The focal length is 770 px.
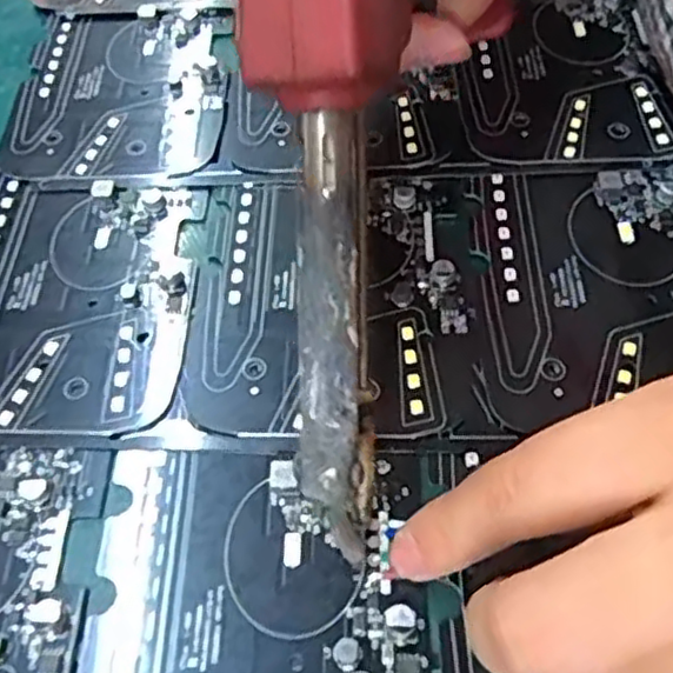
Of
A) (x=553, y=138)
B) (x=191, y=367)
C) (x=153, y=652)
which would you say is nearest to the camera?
(x=153, y=652)

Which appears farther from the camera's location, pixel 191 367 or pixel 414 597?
pixel 191 367

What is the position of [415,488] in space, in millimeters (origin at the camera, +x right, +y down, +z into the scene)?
(19, 37, 198)

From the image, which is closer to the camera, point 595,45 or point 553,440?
point 553,440

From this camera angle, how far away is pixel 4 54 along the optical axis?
0.947 ft

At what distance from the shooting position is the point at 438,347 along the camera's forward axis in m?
0.216

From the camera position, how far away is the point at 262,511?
196 millimetres

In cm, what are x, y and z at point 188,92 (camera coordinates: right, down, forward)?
(-5.3, -8.7, 26.7)

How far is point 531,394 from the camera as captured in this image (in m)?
0.208

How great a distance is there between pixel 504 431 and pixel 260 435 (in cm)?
6.3

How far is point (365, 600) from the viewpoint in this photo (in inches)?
7.30

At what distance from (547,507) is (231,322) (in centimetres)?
10.6

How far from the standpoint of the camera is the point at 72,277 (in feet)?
0.767

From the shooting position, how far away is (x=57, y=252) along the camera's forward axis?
0.238m

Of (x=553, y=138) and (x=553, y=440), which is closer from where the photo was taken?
(x=553, y=440)

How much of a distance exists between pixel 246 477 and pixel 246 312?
4.8 cm

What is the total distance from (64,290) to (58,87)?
8.9 centimetres

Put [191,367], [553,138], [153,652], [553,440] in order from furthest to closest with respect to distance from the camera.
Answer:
[553,138] → [191,367] → [153,652] → [553,440]

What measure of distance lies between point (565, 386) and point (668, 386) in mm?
63

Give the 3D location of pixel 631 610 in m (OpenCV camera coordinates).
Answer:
(0.048, 0.044, 0.133)

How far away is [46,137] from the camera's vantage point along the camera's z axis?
0.261m

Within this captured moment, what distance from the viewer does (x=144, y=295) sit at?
22.7cm
